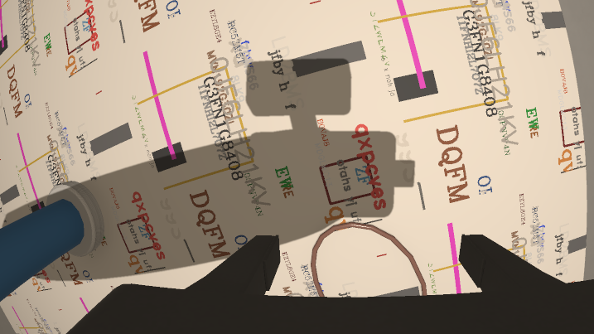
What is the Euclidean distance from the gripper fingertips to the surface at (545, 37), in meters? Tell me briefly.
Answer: About 0.287 meters straight-line.
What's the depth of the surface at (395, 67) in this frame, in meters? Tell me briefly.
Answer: Somewhere near 0.271 meters.
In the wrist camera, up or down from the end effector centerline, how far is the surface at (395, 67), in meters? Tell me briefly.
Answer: 0.083 meters up in the tool frame.
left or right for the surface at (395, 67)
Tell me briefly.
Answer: Right, I think.
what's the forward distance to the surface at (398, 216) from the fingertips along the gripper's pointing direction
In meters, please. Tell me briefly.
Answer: Approx. 0.188 meters.
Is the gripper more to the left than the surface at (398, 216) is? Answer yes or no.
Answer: Yes.
